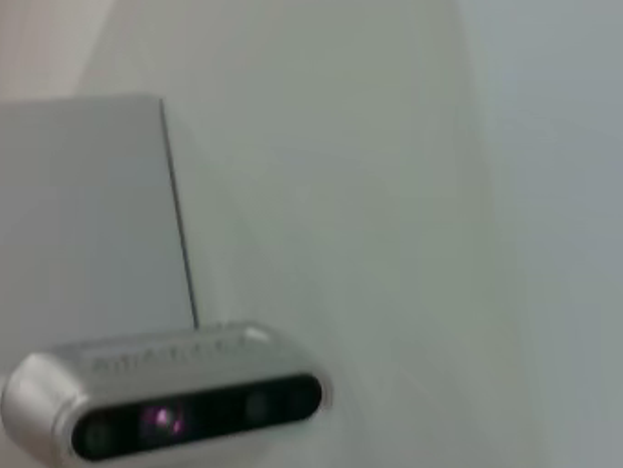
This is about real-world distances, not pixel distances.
Question: How far would I have to move to get from the point at (105, 33) to the point at (265, 150) in a straight line? Tell me briefly.
Answer: It comes to 83 centimeters.

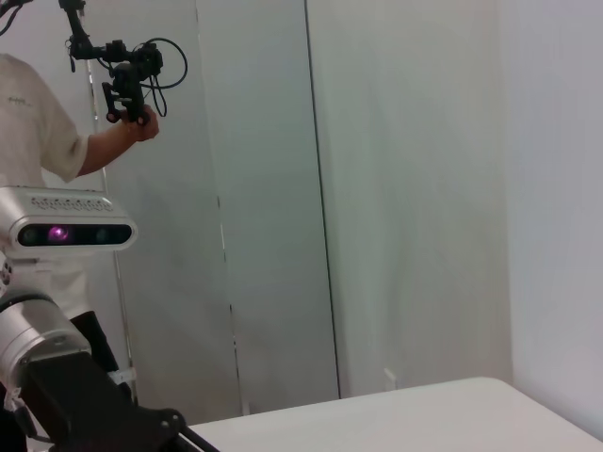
Question: How far would I have to move to get from the point at (132, 197) to the point at (110, 64) in a straight line? Tell me briefly.
Answer: It comes to 64 centimeters.

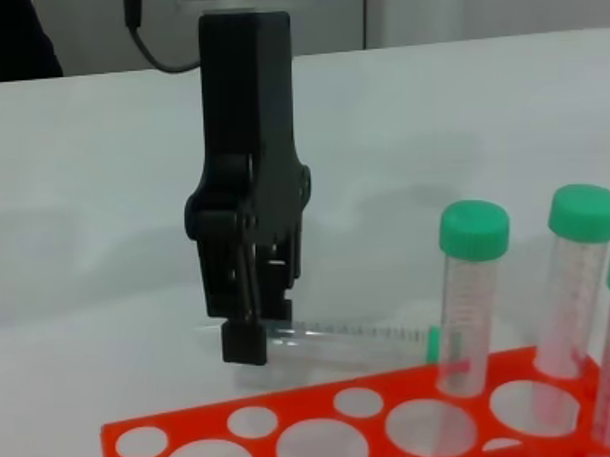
Question: How far would I have to move to get from the point at (197, 364) to the point at (478, 126) in a straight line? Tell me briefly.
Answer: It comes to 33 centimeters.

